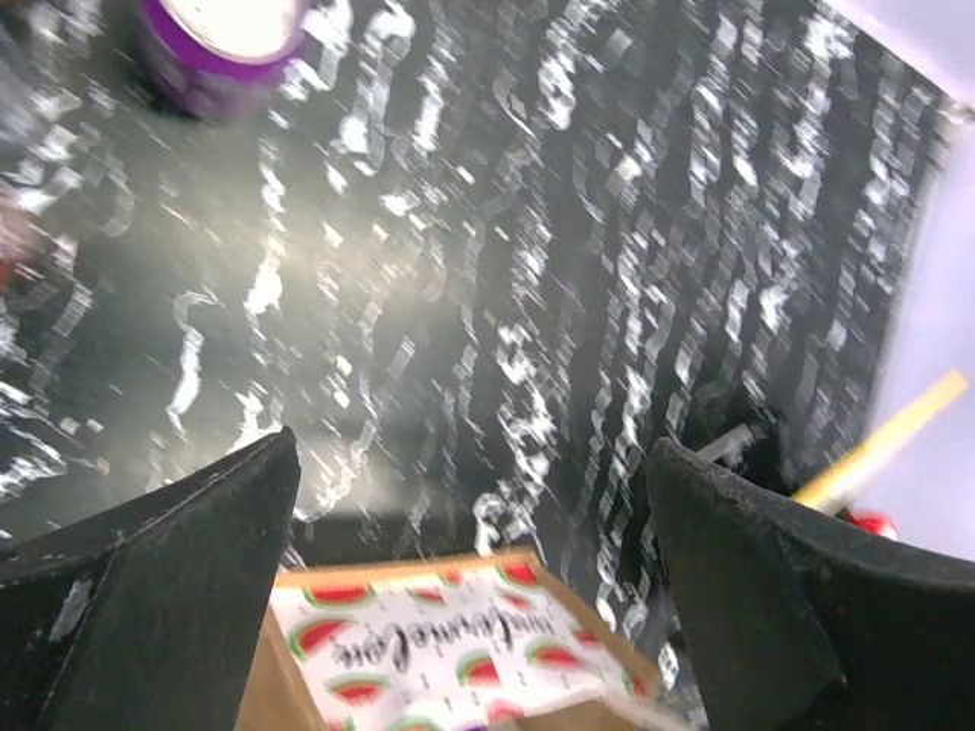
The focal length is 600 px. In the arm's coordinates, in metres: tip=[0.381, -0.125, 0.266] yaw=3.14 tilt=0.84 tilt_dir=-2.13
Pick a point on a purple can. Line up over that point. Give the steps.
Purple can: pixel (218, 57)
Where the gripper would land: (266, 335)
Error right in the image ≈ -0.032 m
Error up in the image ≈ 0.123 m
Image right, in the arm's axes = (cos(yaw), sin(yaw)) = (cos(3.14), sin(3.14)) = (-1.000, 0.002)
Image up, in the arm's axes = (-sin(yaw), cos(yaw)) = (-0.002, -1.000)
Move = error right × image right + error up × image up = -0.032 × (-1.000, 0.002) + 0.123 × (-0.002, -1.000) = (0.032, -0.123) m
New position = tip + move = (0.381, -0.125) + (0.032, -0.123) = (0.413, -0.248) m
Length of the move = √(0.032² + (-0.123)²) = 0.127 m
Lined up before moving (within 0.02 m)? 0.127 ≥ 0.02, so no
